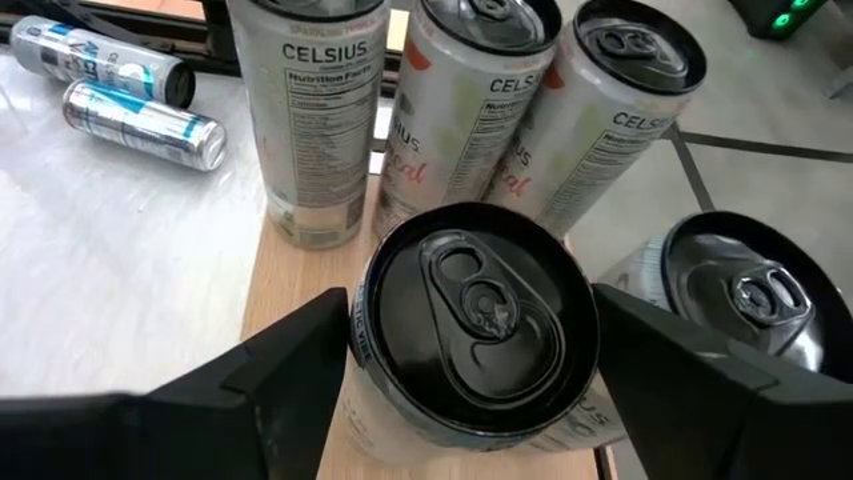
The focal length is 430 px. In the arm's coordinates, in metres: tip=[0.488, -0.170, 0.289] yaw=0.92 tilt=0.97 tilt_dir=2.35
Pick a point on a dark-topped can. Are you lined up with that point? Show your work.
Dark-topped can: at (475, 342)
Going straight down, the gripper lands at: (464, 311)
Gap right in the picture ≈ -0.001 m
Gap up in the picture ≈ -0.011 m
Picture right, in the arm's axes = (cos(yaw), sin(yaw)) = (cos(0.92), sin(0.92)) = (0.606, 0.796)
Picture up, in the arm's axes = (-sin(yaw), cos(yaw)) = (-0.796, 0.606)
Move = gap right × picture right + gap up × picture up = -0.001 × (0.606, 0.796) + (-0.011) × (-0.796, 0.606) = (0.008, -0.007) m
New position = tip + move = (0.488, -0.170) + (0.008, -0.007) = (0.496, -0.177) m
Length of the move = √(0.008² + (-0.007)²) = 0.011 m
Lined up (within 0.02 m)? 0.011 < 0.02, so yes
